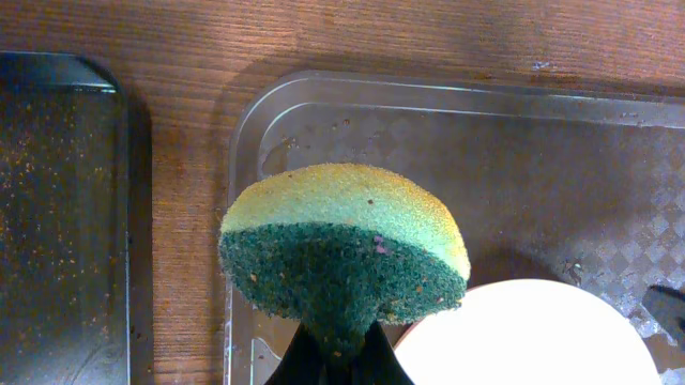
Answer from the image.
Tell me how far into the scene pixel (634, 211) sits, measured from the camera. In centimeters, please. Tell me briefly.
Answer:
Pixel (634, 211) lies at roughly 23.2 cm from the camera.
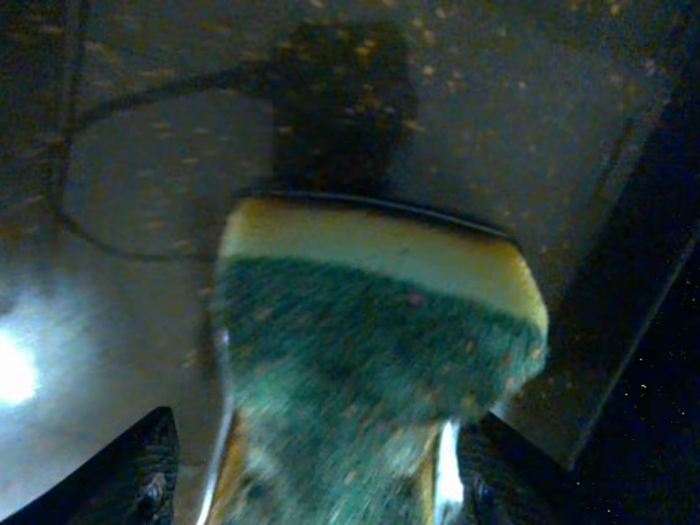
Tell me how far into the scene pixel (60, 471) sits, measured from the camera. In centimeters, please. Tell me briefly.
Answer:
Pixel (60, 471) lies at roughly 12.1 cm from the camera.
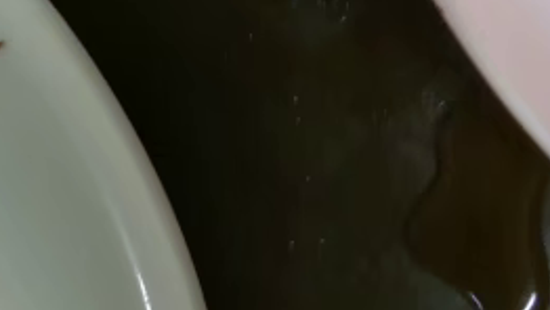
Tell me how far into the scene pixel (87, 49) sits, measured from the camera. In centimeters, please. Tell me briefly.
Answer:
Pixel (87, 49) lies at roughly 9.4 cm from the camera.
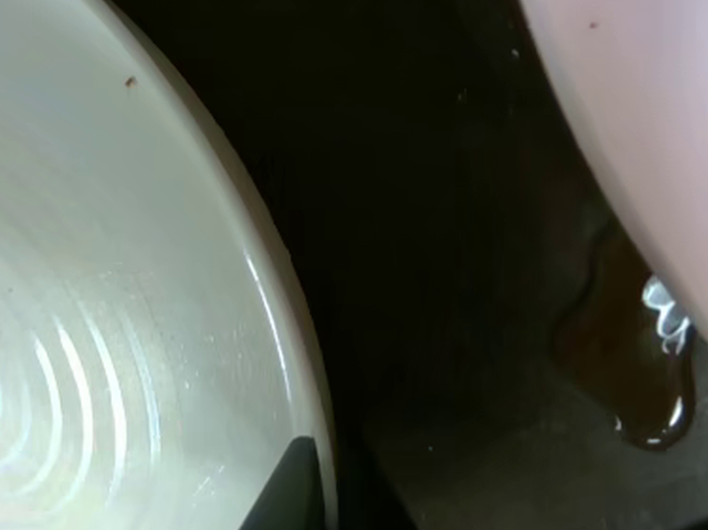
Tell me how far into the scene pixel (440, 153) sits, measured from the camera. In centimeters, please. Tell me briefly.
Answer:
Pixel (440, 153) lies at roughly 8.2 cm from the camera.
